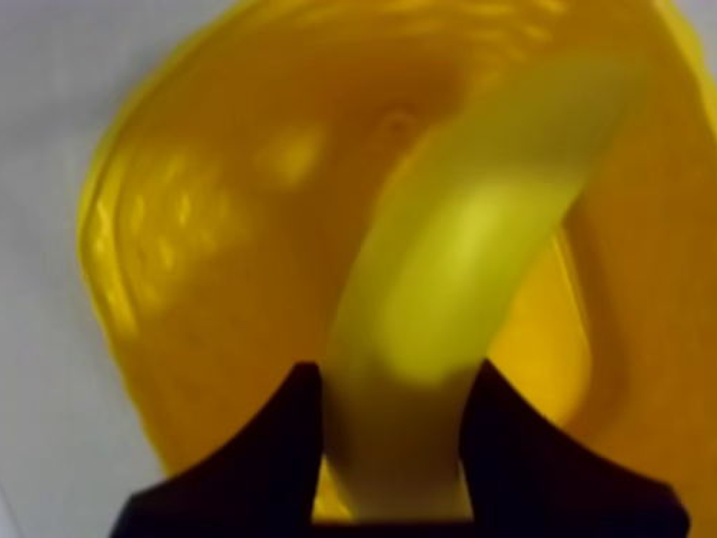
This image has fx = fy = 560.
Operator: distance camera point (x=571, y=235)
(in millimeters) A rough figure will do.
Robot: 224mm
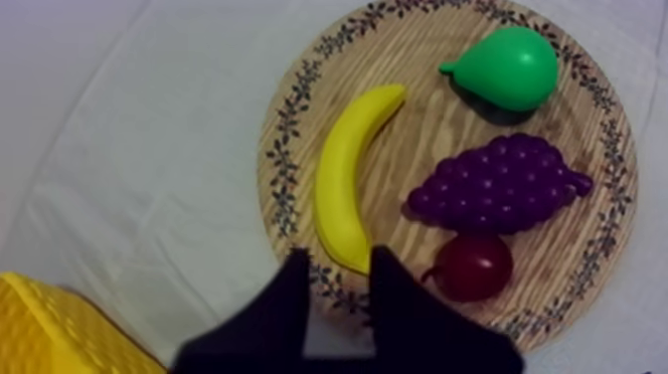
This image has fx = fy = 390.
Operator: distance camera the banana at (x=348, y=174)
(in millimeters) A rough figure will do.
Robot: 283mm
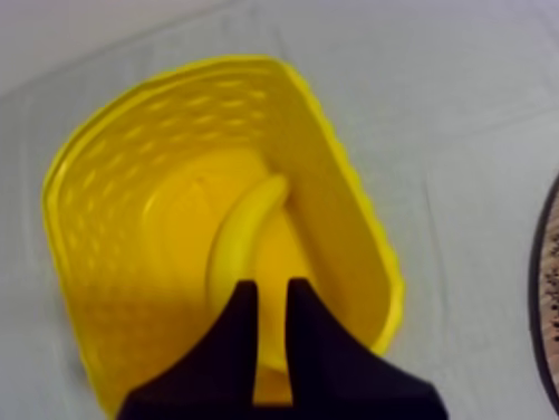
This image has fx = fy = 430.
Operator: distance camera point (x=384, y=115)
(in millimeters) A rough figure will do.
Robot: 377mm
